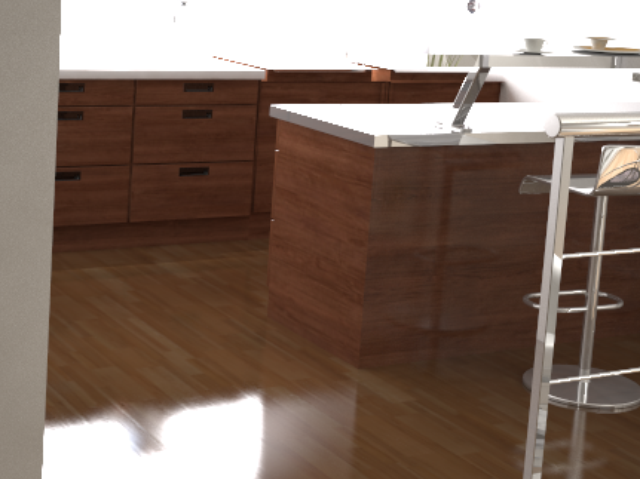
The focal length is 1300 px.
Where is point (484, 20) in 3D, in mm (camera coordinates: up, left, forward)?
(1134, -849, 6684)

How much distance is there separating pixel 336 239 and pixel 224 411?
82 cm

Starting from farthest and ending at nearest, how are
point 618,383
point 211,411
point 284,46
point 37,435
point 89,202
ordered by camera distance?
point 284,46
point 89,202
point 618,383
point 211,411
point 37,435

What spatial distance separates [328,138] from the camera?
444 cm

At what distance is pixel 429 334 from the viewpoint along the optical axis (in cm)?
451

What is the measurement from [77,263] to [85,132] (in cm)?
55

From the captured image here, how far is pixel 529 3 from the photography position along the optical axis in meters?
6.39

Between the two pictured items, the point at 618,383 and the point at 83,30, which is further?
the point at 83,30

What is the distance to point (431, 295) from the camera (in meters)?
4.48

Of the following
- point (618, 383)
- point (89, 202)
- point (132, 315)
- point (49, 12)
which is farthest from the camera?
point (89, 202)

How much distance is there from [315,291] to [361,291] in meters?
0.29

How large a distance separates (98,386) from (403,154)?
1.23m

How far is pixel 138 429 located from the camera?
3714mm

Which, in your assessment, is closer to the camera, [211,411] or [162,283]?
[211,411]

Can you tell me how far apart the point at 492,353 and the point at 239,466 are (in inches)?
55.7

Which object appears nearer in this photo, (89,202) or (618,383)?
(618,383)

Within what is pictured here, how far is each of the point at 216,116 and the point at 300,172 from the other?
1.28 metres

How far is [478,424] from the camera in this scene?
397cm

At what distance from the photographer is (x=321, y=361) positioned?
14.5 ft

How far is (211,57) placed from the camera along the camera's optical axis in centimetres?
643

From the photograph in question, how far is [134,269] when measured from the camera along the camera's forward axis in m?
5.40

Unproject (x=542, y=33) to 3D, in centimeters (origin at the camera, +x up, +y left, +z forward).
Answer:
(101, -108, 633)

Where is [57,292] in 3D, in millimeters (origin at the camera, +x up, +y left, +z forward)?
(-204, 1008, 4973)
